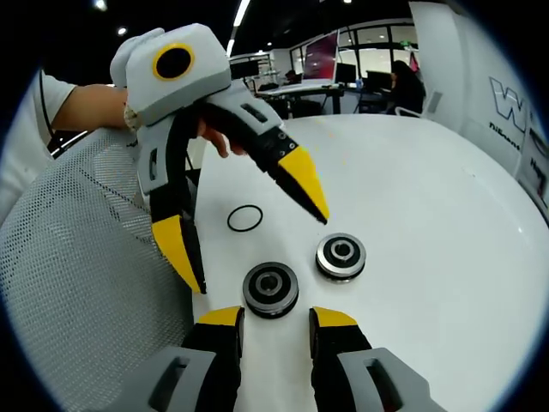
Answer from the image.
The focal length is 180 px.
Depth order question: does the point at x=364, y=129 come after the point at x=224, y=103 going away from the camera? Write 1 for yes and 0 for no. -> 1
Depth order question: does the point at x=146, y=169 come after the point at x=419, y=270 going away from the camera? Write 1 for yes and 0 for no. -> 0
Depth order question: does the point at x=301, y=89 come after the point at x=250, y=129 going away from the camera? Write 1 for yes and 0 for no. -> 1
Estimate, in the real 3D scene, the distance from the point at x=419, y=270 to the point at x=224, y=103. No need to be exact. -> 22 cm.
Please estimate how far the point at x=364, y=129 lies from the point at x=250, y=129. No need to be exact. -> 45 cm.
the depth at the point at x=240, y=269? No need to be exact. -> 16 cm.
